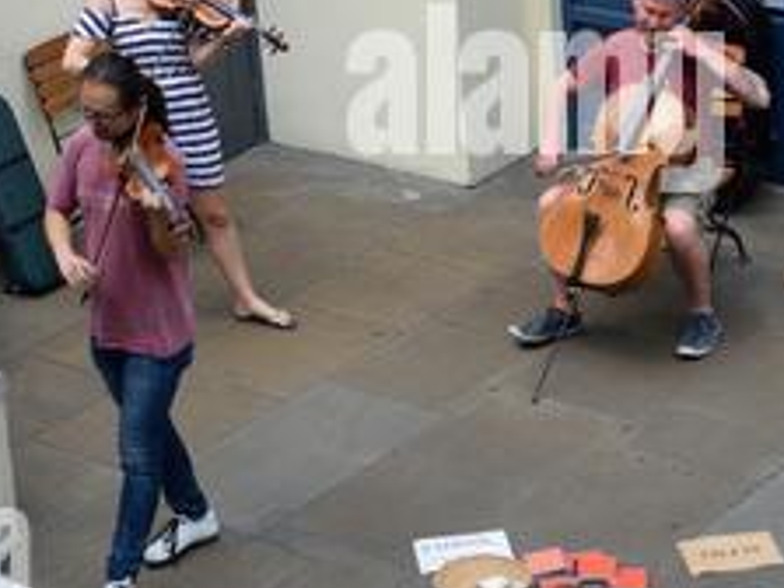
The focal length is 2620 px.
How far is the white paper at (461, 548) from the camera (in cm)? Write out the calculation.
Endpoints: (414, 558), (509, 538)
Real size ~ 28.5 cm
Size in pixels = sqrt((509 - 414)**2 + (558 - 538)**2) = 97 px
Depth = focal length * real size / size in pixels = 2620 * 28.5 / 97 = 769.8 cm
